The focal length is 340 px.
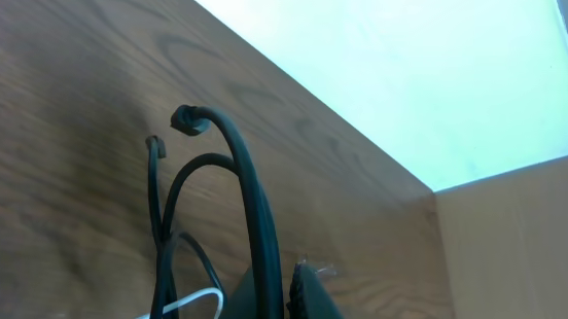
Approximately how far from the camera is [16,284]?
0.226 m

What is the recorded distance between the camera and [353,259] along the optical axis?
0.541 metres

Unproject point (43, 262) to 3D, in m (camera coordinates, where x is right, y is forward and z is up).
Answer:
(-0.179, 0.242, -0.077)

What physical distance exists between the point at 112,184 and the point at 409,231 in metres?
0.631

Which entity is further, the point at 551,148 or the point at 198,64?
the point at 551,148

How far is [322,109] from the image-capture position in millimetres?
628

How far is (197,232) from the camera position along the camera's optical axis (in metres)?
0.346

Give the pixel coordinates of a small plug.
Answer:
(189, 117)

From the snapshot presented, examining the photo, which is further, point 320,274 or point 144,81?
point 320,274

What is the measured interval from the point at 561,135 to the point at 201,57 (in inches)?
29.64

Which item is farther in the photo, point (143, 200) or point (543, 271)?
point (543, 271)

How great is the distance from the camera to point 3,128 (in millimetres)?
252

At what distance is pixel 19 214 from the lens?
0.241 meters

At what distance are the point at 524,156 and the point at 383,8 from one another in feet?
1.851

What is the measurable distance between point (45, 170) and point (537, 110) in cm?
79.3

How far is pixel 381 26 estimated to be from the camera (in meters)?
0.500

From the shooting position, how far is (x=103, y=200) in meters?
0.288

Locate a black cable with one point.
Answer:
(255, 218)

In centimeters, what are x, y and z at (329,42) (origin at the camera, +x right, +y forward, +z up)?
(7.1, 52.6, 18.2)
